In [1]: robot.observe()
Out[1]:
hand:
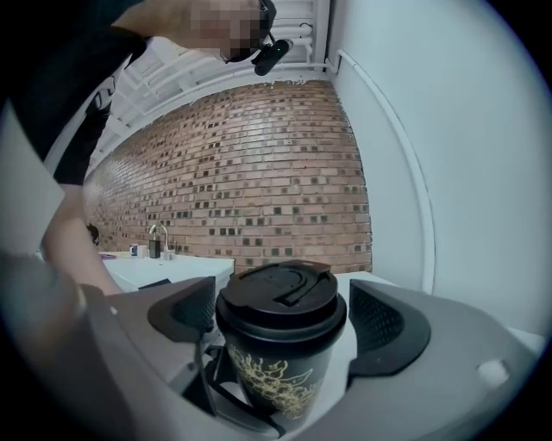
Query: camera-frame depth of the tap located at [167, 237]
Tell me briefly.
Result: Approximately 776 mm.
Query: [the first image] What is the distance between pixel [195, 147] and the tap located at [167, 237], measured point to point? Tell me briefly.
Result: About 747 mm.
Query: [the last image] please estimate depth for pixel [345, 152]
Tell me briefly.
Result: About 776 mm from the camera.
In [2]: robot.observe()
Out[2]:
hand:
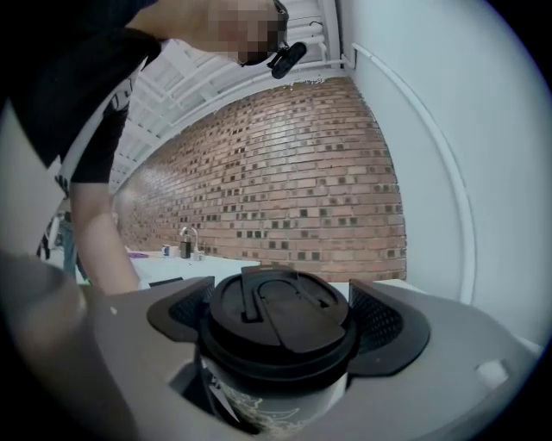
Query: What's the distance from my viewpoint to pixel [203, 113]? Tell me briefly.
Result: About 1284 mm.
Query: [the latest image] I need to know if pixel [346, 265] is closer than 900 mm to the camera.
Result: yes
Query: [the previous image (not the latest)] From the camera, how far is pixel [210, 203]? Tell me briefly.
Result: About 804 mm.
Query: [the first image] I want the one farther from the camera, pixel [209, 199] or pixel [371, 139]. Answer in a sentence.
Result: Pixel [209, 199] is deeper.
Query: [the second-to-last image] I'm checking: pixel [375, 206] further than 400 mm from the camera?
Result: yes
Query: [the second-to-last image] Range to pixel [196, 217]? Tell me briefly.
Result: Estimated at 801 mm.
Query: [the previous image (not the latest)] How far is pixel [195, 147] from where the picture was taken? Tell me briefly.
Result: Looks like 889 mm.
